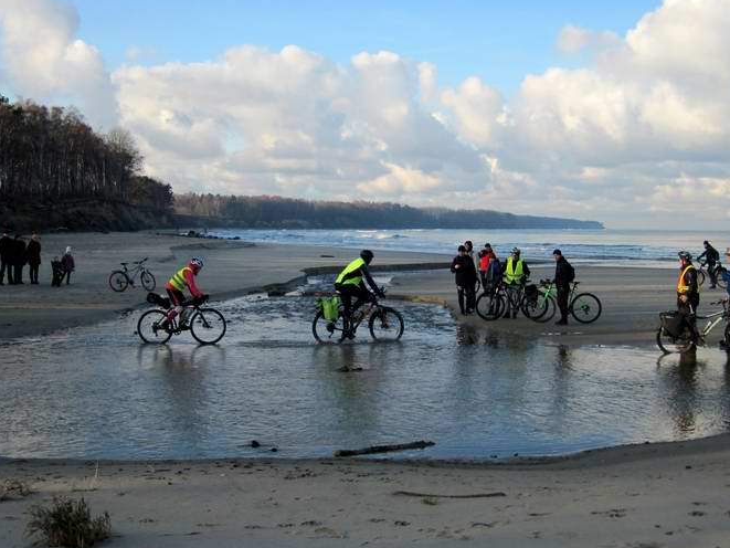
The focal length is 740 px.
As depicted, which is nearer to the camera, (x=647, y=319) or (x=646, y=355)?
(x=646, y=355)

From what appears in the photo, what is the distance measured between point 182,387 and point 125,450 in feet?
10.7

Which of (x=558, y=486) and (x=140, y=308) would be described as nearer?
(x=558, y=486)

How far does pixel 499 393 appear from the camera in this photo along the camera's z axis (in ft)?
34.8

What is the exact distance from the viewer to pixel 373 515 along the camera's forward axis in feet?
17.1

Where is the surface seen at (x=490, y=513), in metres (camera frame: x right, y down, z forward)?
(0.88, 1.68, 5.18)

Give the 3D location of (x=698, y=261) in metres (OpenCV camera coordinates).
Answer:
(14.43, -0.55, 31.83)

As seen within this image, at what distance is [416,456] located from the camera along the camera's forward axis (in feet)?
24.6

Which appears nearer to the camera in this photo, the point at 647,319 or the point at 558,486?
the point at 558,486

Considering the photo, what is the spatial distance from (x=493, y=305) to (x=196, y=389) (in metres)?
10.7

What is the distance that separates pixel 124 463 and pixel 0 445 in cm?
168

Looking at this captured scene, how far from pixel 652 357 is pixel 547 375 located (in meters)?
2.97

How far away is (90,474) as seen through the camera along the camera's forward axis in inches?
257

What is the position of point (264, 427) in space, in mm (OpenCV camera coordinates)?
(-1182, 1799, 8679)

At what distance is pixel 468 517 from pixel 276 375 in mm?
7178

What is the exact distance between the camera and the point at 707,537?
442 centimetres

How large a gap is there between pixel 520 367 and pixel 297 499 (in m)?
7.78

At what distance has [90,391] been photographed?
1057 centimetres

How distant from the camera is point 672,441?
26.3 ft

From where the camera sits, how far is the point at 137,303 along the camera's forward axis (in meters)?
23.0

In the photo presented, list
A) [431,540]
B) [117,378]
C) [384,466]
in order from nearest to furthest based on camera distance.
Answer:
[431,540] < [384,466] < [117,378]

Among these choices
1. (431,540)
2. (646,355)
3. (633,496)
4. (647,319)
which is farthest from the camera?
(647,319)

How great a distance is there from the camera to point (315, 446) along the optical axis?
25.9ft
